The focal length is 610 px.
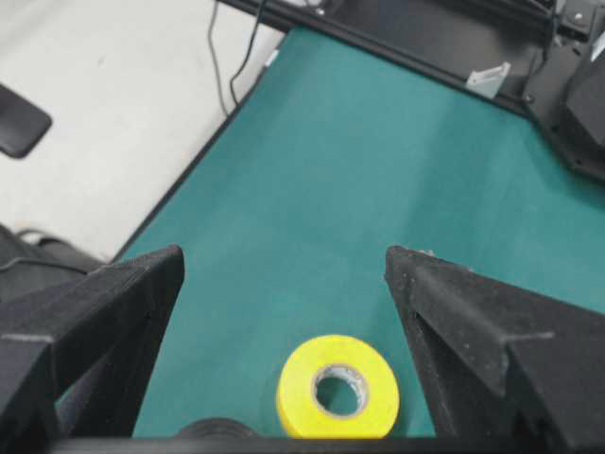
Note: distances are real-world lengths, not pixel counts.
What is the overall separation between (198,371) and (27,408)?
298 millimetres

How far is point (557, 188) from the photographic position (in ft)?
1.649

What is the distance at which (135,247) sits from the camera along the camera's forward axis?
0.413 meters

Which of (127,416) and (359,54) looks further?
(359,54)

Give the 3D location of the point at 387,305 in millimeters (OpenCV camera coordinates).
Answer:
(59, 47, 417)

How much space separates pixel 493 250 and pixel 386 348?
0.123 m

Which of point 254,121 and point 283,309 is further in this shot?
point 254,121

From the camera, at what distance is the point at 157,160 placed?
47.9cm

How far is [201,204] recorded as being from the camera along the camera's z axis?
0.439 m

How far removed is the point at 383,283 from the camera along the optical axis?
426 mm

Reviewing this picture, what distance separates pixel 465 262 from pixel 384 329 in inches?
3.45

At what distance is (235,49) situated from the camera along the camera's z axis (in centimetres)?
55.0

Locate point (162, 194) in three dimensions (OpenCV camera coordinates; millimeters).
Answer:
(-104, -32, 463)

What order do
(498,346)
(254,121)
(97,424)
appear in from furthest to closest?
(254,121) > (97,424) > (498,346)

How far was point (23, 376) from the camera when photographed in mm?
80

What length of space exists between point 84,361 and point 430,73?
0.504 m

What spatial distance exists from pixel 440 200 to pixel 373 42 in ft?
0.579

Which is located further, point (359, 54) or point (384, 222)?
point (359, 54)

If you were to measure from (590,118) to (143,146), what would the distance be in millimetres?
368

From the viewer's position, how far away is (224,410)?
1.185 feet

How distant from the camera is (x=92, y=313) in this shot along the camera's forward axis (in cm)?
10.1

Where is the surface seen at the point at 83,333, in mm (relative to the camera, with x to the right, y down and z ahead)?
(-34, 15, 97)

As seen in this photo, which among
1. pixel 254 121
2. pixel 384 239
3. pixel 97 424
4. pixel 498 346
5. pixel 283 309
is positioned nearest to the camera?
pixel 498 346
